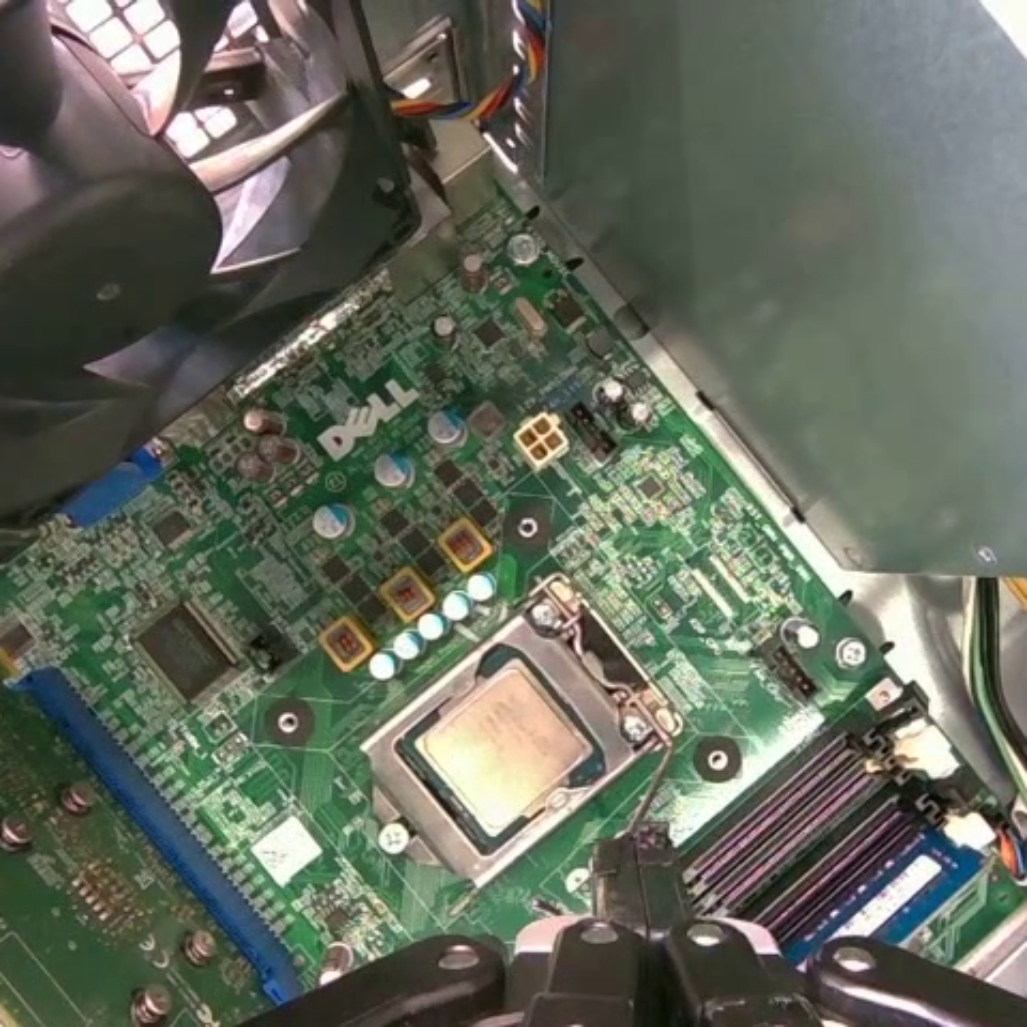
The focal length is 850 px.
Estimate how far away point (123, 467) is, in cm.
19.5
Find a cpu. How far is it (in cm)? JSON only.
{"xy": [503, 747], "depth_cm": 20.3}
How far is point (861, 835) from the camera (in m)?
0.207
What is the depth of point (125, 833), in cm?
18.4
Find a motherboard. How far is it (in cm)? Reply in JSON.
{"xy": [324, 642], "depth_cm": 19.9}
